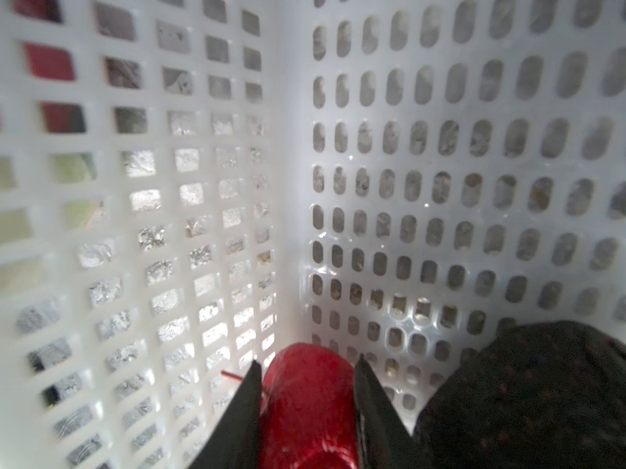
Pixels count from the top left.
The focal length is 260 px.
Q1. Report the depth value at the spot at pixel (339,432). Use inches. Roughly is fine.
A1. 3 inches

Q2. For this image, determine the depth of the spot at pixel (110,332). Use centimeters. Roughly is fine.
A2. 7 centimeters

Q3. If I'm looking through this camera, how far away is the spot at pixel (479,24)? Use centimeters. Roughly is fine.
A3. 8 centimeters

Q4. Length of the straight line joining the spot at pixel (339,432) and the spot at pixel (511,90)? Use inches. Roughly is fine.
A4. 4 inches

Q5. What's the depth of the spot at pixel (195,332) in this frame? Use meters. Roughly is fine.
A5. 0.10 meters

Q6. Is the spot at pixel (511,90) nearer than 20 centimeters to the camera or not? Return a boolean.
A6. True

